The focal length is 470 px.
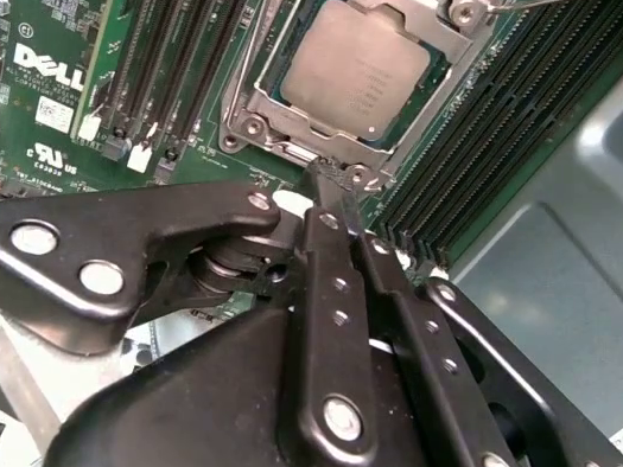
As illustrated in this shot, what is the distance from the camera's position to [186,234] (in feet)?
0.31

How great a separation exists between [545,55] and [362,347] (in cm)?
14.2

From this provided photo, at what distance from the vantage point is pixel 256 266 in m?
0.11

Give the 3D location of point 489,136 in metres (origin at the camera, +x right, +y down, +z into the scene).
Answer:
(0.070, -0.038, 0.187)

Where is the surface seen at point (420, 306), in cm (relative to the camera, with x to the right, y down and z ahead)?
(2.4, 1.6, 10.6)

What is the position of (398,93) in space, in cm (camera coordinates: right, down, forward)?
(3.1, -5.1, 16.9)

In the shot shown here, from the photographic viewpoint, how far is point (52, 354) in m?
0.07

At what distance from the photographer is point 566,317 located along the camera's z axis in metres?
0.16

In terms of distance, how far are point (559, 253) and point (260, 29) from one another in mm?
135

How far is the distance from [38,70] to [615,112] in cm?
21.7

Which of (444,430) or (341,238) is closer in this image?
(444,430)

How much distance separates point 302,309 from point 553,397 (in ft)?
0.19

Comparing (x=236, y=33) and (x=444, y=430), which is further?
(x=236, y=33)

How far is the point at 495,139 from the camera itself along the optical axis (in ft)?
0.62

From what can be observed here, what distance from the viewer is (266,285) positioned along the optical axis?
115mm

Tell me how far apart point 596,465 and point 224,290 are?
0.08 meters

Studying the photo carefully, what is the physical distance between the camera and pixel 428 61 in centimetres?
16.3

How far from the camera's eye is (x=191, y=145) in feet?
0.61

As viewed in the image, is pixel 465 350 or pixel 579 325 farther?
pixel 579 325

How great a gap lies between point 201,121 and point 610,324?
15.6cm

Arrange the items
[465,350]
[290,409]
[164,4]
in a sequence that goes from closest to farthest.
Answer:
[290,409] < [465,350] < [164,4]

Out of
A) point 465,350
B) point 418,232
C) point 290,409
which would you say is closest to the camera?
point 290,409

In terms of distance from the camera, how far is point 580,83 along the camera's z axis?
17.6 cm
